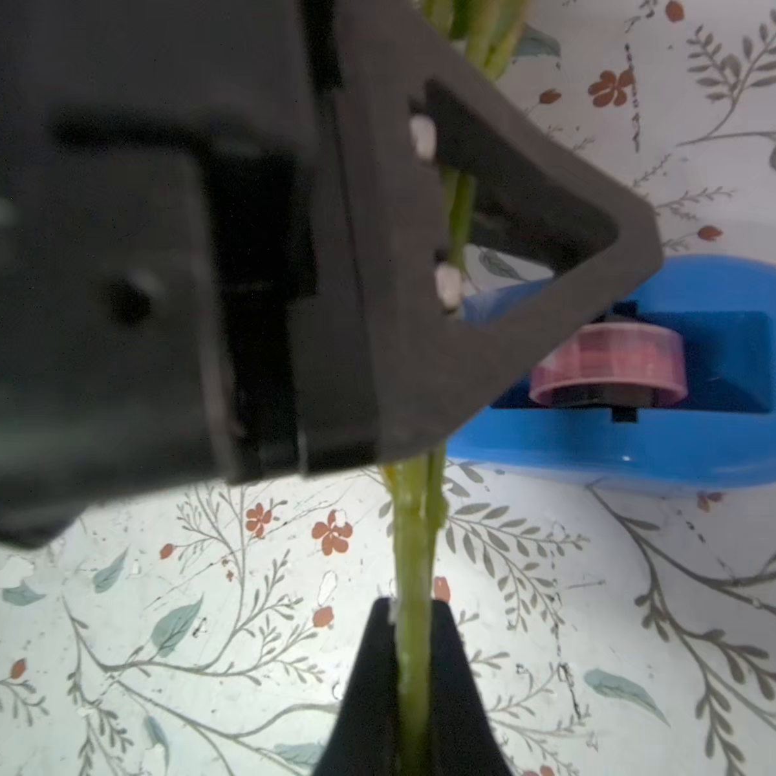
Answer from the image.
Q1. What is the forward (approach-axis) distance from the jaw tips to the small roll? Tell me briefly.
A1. 0.030 metres more.

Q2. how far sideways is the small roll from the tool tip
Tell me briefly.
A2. For the small roll: 0.046 metres to the right.

